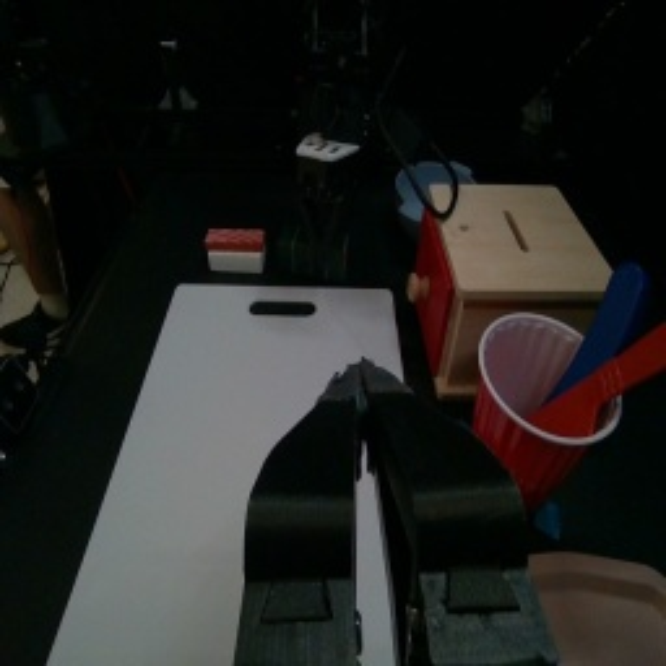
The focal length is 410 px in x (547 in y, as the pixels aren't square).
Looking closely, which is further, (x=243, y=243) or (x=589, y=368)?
(x=243, y=243)

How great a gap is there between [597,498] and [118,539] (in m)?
0.403

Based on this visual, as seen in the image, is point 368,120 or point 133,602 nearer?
point 133,602

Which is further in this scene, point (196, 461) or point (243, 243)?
point (243, 243)

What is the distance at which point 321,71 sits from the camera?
417 millimetres

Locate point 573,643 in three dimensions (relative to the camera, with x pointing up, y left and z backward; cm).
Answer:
(-16.0, -16.3, -27.6)

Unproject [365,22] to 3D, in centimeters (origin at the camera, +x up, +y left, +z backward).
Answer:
(23.7, -3.1, -41.4)

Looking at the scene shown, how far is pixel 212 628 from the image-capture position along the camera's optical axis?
0.906 ft

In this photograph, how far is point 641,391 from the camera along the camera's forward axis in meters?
0.444

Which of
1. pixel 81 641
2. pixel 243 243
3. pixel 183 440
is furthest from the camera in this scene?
pixel 243 243

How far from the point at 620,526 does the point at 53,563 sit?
0.454 m

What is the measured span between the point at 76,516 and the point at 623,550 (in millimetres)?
444

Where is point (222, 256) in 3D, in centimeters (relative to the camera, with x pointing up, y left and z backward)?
(7.2, 14.5, -52.6)

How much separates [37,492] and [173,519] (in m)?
0.119

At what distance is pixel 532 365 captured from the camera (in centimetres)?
34.1

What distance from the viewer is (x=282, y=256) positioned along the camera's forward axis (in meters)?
0.526

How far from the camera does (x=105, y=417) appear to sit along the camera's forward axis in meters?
0.386

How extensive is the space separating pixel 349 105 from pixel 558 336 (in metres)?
0.260

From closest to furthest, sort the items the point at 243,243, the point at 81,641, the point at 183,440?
the point at 81,641, the point at 183,440, the point at 243,243

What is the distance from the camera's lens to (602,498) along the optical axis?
1.183ft

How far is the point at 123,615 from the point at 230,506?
9.0 centimetres

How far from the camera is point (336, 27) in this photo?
416 mm

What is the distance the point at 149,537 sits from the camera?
1.029ft
